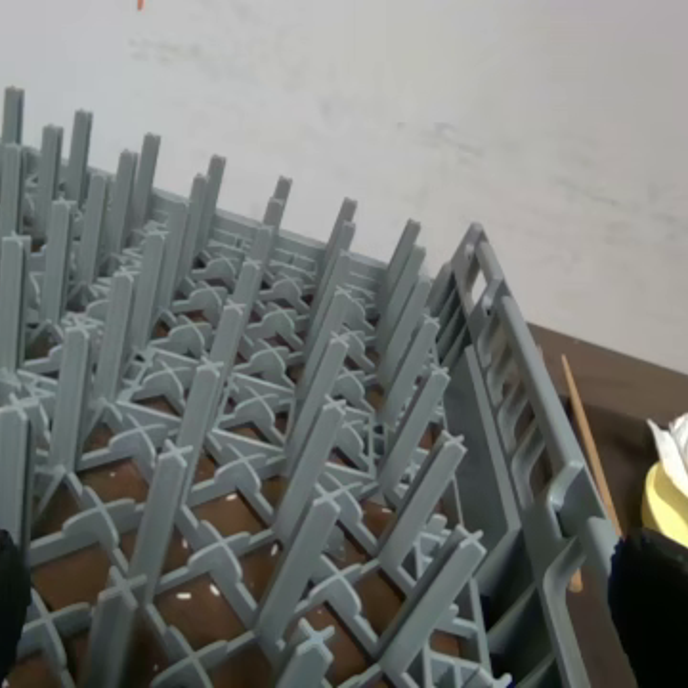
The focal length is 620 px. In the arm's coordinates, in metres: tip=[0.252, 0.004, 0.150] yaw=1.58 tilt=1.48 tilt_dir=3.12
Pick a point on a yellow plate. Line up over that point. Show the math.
Yellow plate: at (673, 515)
Where the gripper would land: below the image
Error right in the image ≈ 0.299 m
Error up in the image ≈ 0.223 m
Image right, in the arm's axes = (cos(yaw), sin(yaw)) = (cos(1.58), sin(1.58)) = (-0.009, 1.000)
Image up, in the arm's axes = (-sin(yaw), cos(yaw)) = (-1.000, -0.009)
Move = error right × image right + error up × image up = 0.299 × (-0.009, 1.000) + 0.223 × (-1.000, -0.009) = (-0.226, 0.297) m
New position = tip + move = (0.252, 0.004) + (-0.226, 0.297) = (0.026, 0.301) m
Distance to move = √((-0.226)² + 0.297²) = 0.373 m
Lined up to begin with (within 0.02 m)? 0.373 ≥ 0.02, so no
